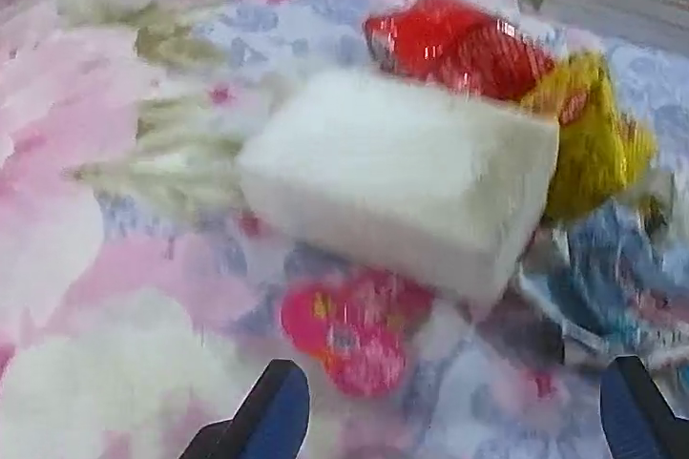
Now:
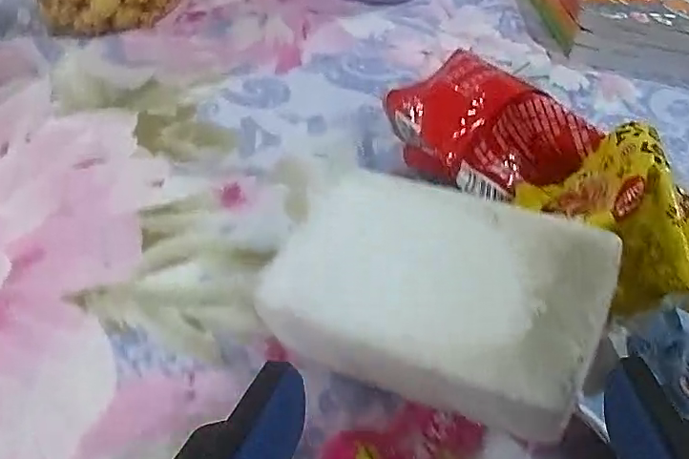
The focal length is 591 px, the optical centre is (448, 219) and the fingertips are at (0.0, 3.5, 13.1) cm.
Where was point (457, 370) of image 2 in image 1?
[407, 218]
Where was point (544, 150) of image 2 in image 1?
[503, 72]
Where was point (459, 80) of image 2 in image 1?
[431, 9]
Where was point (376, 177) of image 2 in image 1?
[350, 73]
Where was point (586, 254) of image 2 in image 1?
[528, 136]
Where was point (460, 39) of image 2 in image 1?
out of view
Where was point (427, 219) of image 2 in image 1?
[390, 104]
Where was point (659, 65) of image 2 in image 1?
[625, 26]
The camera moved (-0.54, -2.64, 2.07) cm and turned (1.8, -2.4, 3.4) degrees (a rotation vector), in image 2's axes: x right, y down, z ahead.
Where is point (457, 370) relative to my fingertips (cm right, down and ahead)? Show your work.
In image 1: (407, 218)
Lens distortion: small
Without the rotation = (407, 218) rotated by (-1.8, 2.4, -3.4) degrees = (432, 238)
Disparity in y = 238 − 370 = -132 px
Pixels from centre = 238 − 219 = 19 px
Depth = (focal length × move down − pixels from centre × move ahead) ÷ disparity = (591 × (-2.64) − 19 × 2.07) ÷ (-132) = (-1560.24 − 39.33) ÷ (-132) = -1599.57 ÷ (-132) = 12.1 cm
Right of the camera = (x − centre x) × depth ÷ focal length = (457 − 448) × 12.1 ÷ 591 = 0.2 cm
Down from the camera = (y − centre y) × depth ÷ focal length = (370 − 219) × 12.1 ÷ 591 = 3.1 cm
Offset = (right, down, depth) − fingertips = (0.2, 3.1, 12.1) − (0.0, 3.5, 13.1) = (0.2, -0.4, -1.0) cm
Would closing now pinch that exact spot? yes
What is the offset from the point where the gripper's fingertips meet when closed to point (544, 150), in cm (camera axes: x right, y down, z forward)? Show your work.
In image 1: (503, 72)
Lens distortion: small
Without the rotation = (503, 72) rotated by (-1.8, 2.4, -3.4) degrees = (519, 87)
Disparity in y = 87 − 150 = -63 px
Pixels from centre = 87 − 219 = -132 px
Depth = (focal length × move down − pixels from centre × move ahead) ÷ disparity = (591 × (-2.64) − (-132) × 2.07) ÷ (-63) = (-1560.24 − (-273.24)) ÷ (-63) = -1287 ÷ (-63) = 20.4 cm
Right of the camera = (x − centre x) × depth ÷ focal length = (544 − 448) × 20.4 ÷ 591 = 3.3 cm
Down from the camera = (y − centre y) × depth ÷ focal length = (150 − 219) × 20.4 ÷ 591 = -2.4 cm
Offset = (right, down, depth) − fingertips = (3.3, -2.4, 20.4) − (0.0, 3.5, 13.1) = (3.3, -5.9, 7.3) cm
Would closing now pinch that exact spot? no
